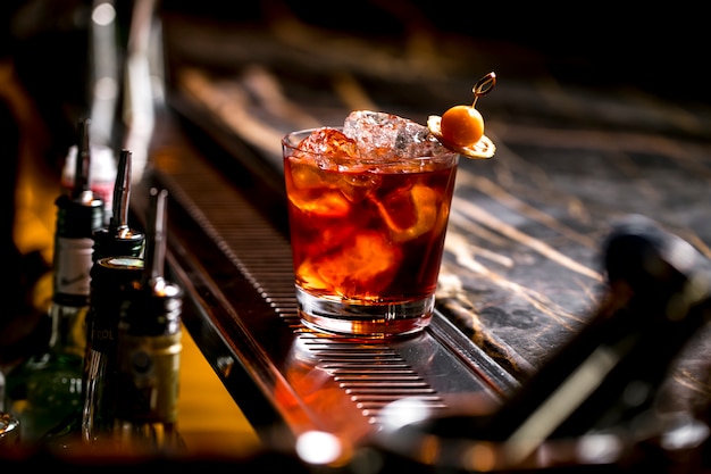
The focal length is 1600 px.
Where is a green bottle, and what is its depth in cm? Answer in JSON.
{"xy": [151, 350], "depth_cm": 74.1}
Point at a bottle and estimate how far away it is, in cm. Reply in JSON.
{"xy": [103, 314], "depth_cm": 76.5}
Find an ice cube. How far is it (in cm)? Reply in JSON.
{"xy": [390, 136], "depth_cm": 80.4}
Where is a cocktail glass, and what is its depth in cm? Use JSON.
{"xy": [368, 224], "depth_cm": 80.1}
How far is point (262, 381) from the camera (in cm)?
76.3
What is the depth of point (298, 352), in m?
0.808
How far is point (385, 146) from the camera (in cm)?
80.1
